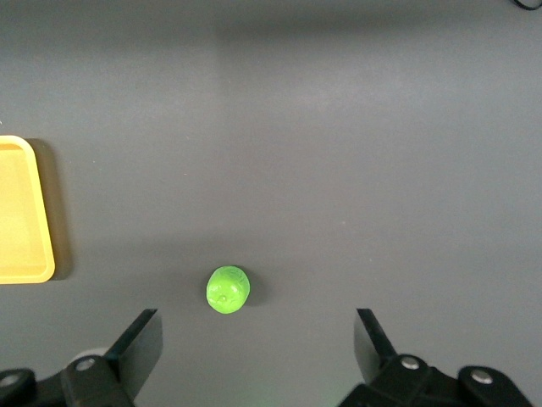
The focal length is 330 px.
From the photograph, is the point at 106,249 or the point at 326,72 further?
the point at 106,249

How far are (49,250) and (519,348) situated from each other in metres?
0.900

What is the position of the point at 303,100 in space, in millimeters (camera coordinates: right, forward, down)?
(51, 550, -175)

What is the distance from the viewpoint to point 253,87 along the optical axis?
549 mm

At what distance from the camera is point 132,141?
0.572 metres

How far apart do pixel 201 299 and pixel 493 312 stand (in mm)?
554

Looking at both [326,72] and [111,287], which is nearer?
[326,72]

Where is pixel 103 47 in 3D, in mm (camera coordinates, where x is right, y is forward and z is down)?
(-284, 544, -264)

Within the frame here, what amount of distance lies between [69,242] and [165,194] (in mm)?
211

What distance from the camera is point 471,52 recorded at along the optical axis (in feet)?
1.733

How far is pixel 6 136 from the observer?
21.74 inches

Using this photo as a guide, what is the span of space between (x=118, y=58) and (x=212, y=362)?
0.588 metres

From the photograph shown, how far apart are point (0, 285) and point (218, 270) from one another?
1.425 ft

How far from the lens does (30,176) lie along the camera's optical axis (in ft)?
1.922

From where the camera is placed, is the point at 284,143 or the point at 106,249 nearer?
the point at 284,143

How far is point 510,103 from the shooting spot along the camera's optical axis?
54.1 centimetres

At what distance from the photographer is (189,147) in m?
0.571

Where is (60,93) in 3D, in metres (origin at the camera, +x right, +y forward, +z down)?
(-0.367, 0.560, -0.192)

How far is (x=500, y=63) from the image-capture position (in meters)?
0.529

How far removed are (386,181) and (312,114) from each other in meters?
0.173

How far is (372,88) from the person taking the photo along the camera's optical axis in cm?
54.3
